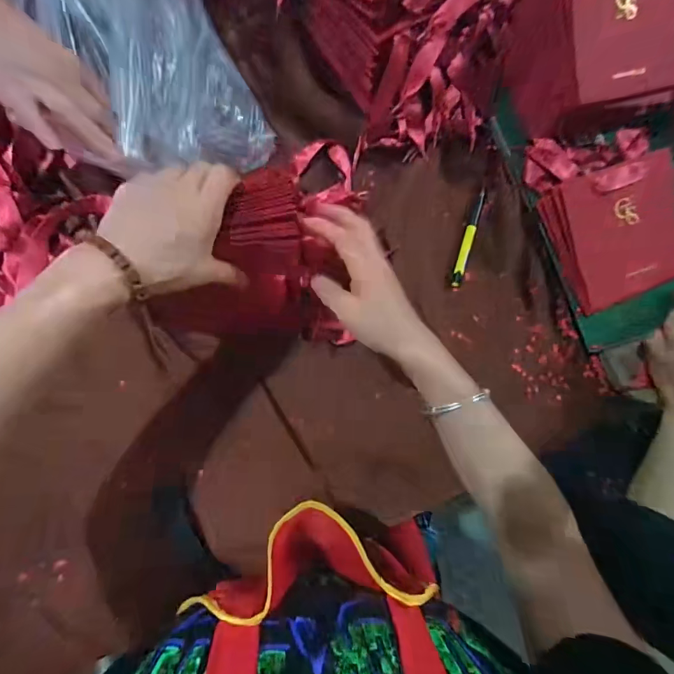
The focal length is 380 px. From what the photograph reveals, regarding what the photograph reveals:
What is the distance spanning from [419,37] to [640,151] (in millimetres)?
264

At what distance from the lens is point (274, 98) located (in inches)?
20.22

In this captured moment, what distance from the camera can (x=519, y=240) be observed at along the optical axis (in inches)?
17.72

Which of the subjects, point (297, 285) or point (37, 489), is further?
point (37, 489)

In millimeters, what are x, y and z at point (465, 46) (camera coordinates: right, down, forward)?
(136, -308, 407)

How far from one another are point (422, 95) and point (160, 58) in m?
0.263

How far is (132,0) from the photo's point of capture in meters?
0.371

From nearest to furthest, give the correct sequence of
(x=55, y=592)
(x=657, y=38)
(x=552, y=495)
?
1. (x=552, y=495)
2. (x=55, y=592)
3. (x=657, y=38)

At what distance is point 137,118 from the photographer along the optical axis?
351 mm

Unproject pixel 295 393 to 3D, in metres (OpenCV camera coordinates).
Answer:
(-0.044, 0.061, 0.415)

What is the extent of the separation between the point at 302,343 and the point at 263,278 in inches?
4.48

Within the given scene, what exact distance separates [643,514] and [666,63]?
0.484 metres

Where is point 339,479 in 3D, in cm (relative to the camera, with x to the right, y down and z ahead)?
(0.3, 14.9, 40.4)

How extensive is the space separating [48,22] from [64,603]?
22.75 inches

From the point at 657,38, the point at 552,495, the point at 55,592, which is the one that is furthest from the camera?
the point at 657,38

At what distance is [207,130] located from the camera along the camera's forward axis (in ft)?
1.274

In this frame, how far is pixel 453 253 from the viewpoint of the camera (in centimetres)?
45.2

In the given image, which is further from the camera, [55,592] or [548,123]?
[548,123]

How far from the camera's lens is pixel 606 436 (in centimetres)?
42.4

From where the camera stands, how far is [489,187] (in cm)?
46.1

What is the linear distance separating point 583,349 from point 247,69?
53.0cm

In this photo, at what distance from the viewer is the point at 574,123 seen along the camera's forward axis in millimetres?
436

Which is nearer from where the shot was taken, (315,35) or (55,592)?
(55,592)
